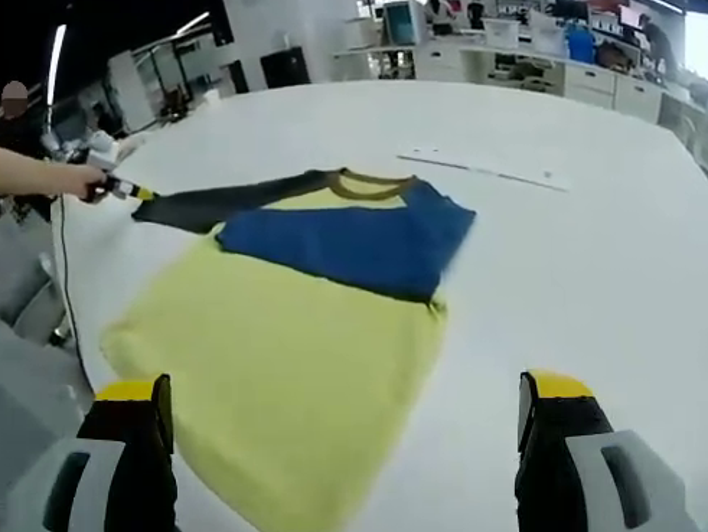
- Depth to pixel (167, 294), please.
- 34.3 cm
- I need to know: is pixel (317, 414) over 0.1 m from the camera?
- yes
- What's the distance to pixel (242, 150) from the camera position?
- 67.0 cm
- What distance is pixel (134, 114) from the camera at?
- 429.3 cm
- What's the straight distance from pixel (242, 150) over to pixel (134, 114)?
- 601.5 cm
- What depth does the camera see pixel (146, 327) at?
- 30.9 cm
